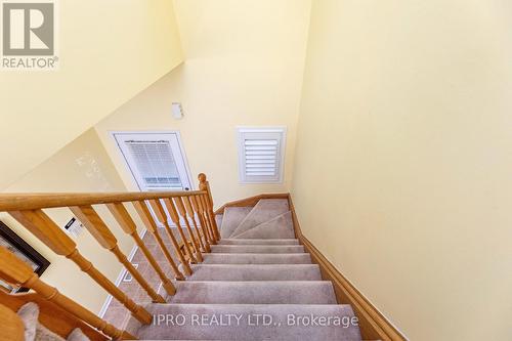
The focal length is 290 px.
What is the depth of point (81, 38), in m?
1.439
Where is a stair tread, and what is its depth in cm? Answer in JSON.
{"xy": [247, 317], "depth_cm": 138.8}
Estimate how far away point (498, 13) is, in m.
0.716
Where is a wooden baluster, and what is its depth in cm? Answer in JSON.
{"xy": [73, 254], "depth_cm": 96.6}
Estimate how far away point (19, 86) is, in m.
1.223
